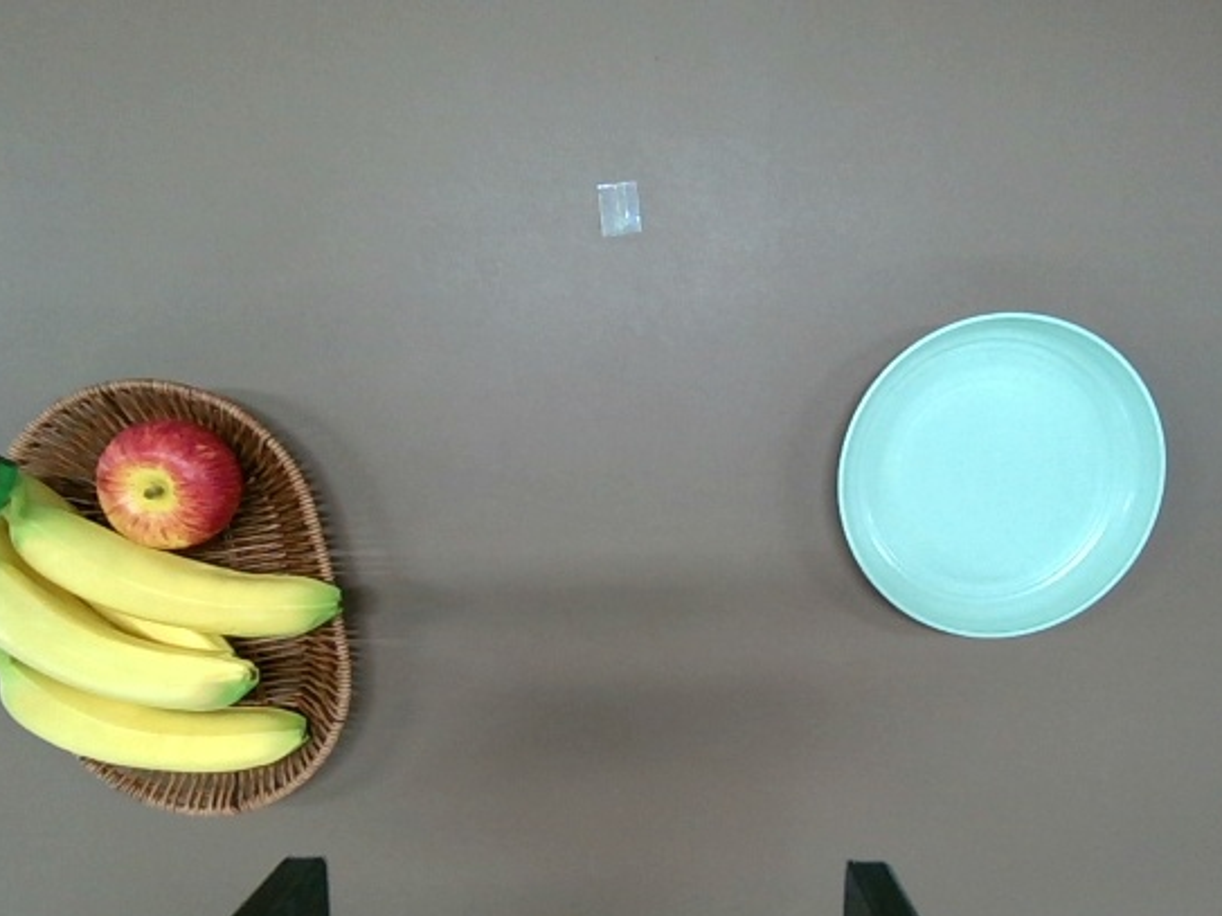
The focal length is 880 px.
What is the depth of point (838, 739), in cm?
57.4
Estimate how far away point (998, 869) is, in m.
0.589
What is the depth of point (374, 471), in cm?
54.4
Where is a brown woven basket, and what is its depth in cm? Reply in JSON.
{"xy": [273, 534], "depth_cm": 54.1}
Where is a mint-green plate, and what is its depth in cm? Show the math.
Position in the image: (1004, 451)
Endpoints: (838, 474), (1164, 474)
Size in the image = 1164 - 838 = 326 px
Actual size ~ 19.6 cm
Depth = focal length * actual size / size in the image = 880 * 19.6 / 326 = 52.9 cm
